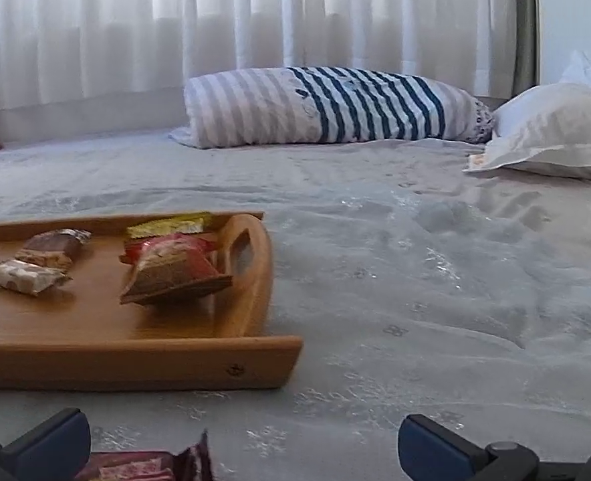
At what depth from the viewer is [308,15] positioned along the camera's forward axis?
165.4cm

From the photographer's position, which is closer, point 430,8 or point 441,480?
point 441,480

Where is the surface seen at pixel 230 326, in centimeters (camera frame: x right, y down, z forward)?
(-3.4, 4.4, 25.6)

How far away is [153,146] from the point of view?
4.199ft

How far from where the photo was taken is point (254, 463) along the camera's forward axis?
0.585 ft

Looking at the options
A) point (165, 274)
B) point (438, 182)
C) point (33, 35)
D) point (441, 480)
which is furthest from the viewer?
point (33, 35)

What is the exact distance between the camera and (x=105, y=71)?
63.08 inches

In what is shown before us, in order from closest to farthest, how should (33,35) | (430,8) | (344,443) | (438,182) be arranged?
(344,443) < (438,182) < (33,35) < (430,8)

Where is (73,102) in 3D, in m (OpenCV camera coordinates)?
(-0.777, -0.515, 1.619)

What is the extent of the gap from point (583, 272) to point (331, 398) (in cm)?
30.8

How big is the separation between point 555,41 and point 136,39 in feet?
4.833

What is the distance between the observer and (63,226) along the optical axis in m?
0.439

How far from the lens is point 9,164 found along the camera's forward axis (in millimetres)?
1083

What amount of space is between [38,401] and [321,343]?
0.152m

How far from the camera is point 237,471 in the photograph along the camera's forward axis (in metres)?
0.173

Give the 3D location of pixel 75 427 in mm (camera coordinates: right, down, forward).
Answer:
(-54, 46, 109)

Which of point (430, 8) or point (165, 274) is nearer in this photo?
point (165, 274)

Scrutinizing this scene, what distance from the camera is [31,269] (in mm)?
314

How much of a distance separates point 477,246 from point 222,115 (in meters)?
0.902

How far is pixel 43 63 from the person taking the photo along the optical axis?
5.083 ft

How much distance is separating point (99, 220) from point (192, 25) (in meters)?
1.387

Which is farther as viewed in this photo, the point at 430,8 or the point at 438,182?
the point at 430,8

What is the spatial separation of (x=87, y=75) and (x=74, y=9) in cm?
25.9
